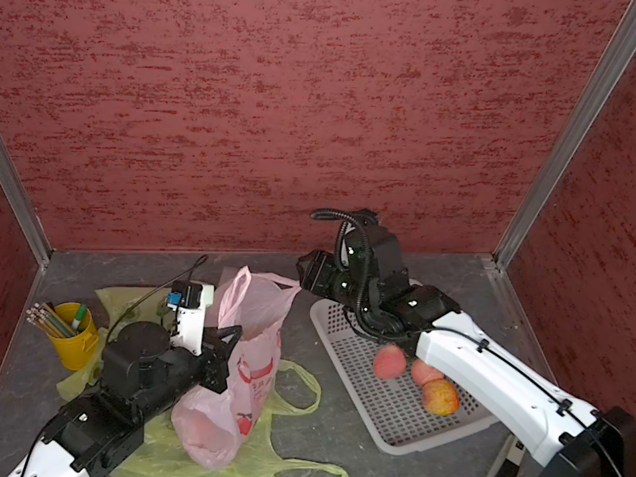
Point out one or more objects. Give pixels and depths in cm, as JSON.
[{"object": "yellow pencil cup", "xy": [77, 349], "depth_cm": 95.5}]
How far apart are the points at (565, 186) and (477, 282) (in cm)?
28.0
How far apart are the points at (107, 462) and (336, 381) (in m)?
0.500
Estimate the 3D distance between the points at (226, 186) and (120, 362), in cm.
68.7
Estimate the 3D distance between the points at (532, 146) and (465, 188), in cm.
15.2
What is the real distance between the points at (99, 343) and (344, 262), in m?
0.540
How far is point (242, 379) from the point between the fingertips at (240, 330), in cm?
8.2
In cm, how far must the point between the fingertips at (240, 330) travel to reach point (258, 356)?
8.8
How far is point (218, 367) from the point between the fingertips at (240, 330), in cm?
10.8
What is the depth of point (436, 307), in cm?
57.9
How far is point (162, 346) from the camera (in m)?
0.517
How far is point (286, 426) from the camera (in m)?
0.940
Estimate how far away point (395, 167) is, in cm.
106.0
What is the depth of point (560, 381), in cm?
105.9
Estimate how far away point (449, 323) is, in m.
0.558
